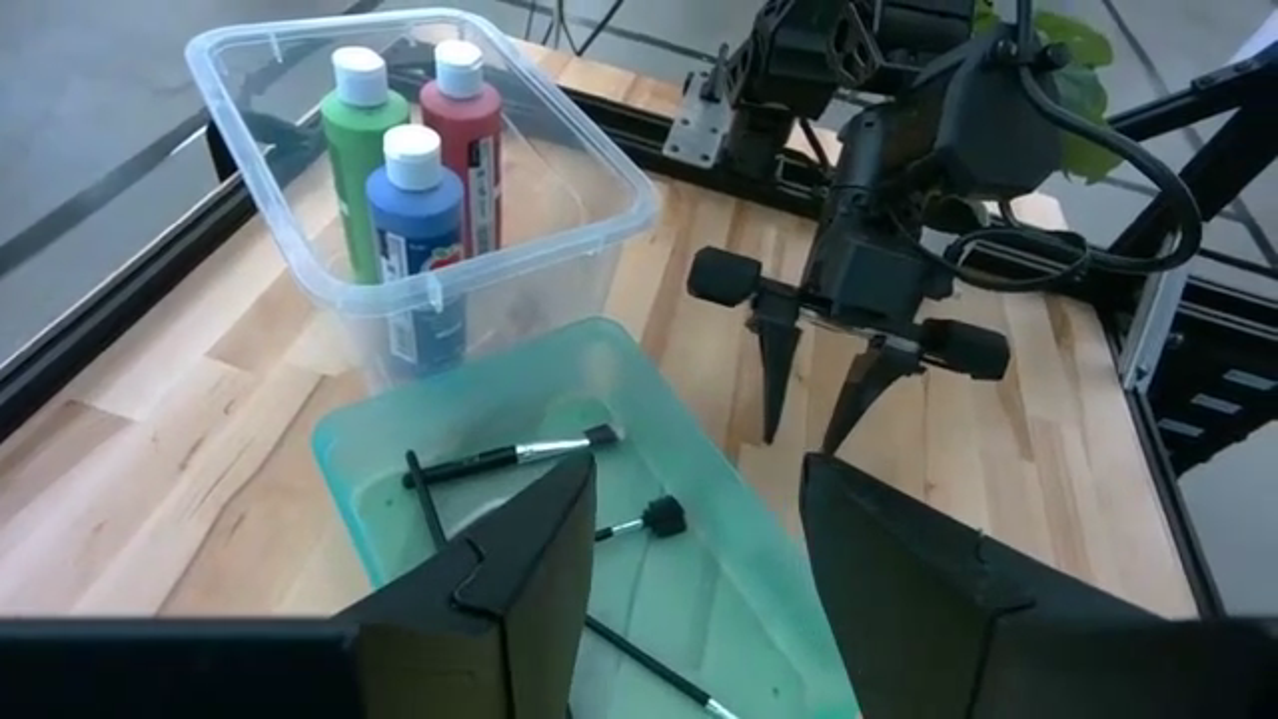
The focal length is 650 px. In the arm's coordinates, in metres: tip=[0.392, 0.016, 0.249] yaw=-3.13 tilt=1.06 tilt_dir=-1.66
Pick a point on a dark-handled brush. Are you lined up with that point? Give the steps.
Dark-handled brush: at (512, 456)
Where the gripper would land if lowered vertically: below the image
Error right in the image: about -0.048 m
Error up in the image: about 0.162 m
Image right, in the arm's axes = (cos(yaw), sin(yaw)) = (cos(-3.13), sin(-3.13)) = (-1.000, -0.012)
Image up, in the arm's axes = (-sin(yaw), cos(yaw)) = (0.012, -1.000)
Move = error right * image right + error up * image up = -0.048 * (-1.000, -0.012) + 0.162 * (0.012, -1.000) = (0.050, -0.161) m
New position = tip + move = (0.392, 0.016) + (0.050, -0.161) = (0.442, -0.145) m
Distance to move = sqrt(0.050^2 + (-0.161)^2) = 0.169 m
Lined up (within 0.02 m)? 0.169 >= 0.02, so no
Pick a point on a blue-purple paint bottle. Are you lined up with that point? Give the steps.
Blue-purple paint bottle: at (414, 186)
Where the gripper would land if lowered vertically: below the image
Error right in the image: about -0.109 m
Error up in the image: about 0.230 m
Image right, in the arm's axes = (cos(yaw), sin(yaw)) = (cos(-3.13), sin(-3.13)) = (-1.000, -0.012)
Image up, in the arm's axes = (-sin(yaw), cos(yaw)) = (0.012, -1.000)
Move = error right * image right + error up * image up = -0.109 * (-1.000, -0.012) + 0.230 * (0.012, -1.000) = (0.112, -0.229) m
New position = tip + move = (0.392, 0.016) + (0.112, -0.229) = (0.504, -0.213) m
Distance to move = sqrt(0.112^2 + (-0.229)^2) = 0.255 m
Lined up (within 0.02 m)? 0.255 >= 0.02, so no
